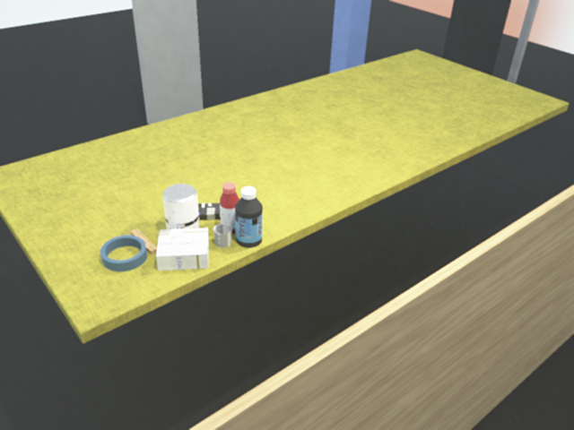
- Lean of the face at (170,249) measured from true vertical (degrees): 90
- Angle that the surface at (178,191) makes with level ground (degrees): 0
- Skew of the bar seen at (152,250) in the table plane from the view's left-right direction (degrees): 50
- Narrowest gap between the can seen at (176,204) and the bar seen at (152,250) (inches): 2
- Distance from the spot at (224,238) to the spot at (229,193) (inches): 4
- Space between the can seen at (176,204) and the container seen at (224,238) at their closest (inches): 2
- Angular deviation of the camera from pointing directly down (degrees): 55
